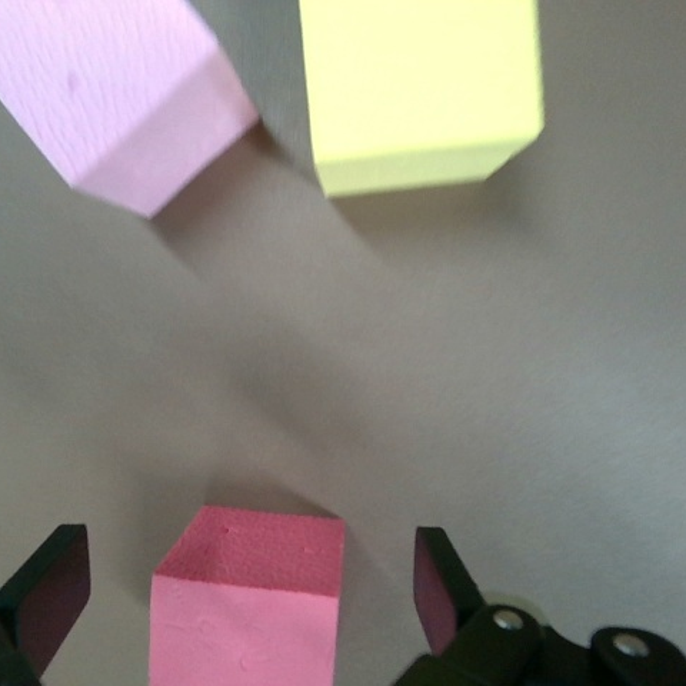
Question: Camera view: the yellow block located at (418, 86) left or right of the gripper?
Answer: right

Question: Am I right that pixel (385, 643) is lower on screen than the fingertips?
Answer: yes

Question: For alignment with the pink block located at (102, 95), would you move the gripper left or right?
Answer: left

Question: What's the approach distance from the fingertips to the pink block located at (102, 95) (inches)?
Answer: roughly 0.2 in

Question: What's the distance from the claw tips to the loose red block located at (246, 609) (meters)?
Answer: roughly 0.019 m

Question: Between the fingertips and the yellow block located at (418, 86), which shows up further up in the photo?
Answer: the yellow block located at (418, 86)

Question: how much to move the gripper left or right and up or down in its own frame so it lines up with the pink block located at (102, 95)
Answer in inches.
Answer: left 1.7 in; up 5.3 in

